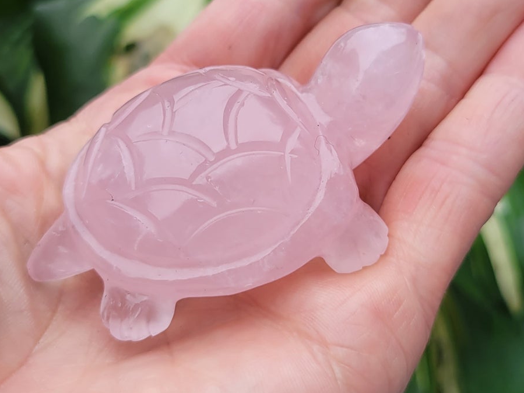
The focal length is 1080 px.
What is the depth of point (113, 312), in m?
0.18
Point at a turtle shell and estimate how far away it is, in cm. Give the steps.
Position in the image: (200, 174)
Endpoints: (76, 225), (319, 127)
Size in the image = sqrt((319 - 76)^2 + (225 - 127)^2) = 262 px
Physical size: about 4.3 cm
Depth = focal length * physical size / size in the image = 1080 * 4.3 / 262 = 17.7 cm
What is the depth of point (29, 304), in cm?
18.1
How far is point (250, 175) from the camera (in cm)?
18.0
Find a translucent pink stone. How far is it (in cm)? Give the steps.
Position in the image: (233, 181)
Endpoints: (38, 280), (421, 70)
Size in the image = sqrt((421 - 38)^2 + (280 - 70)^2) = 437 px
Physical size: about 7.3 cm
Depth = focal length * physical size / size in the image = 1080 * 7.3 / 437 = 18.0 cm
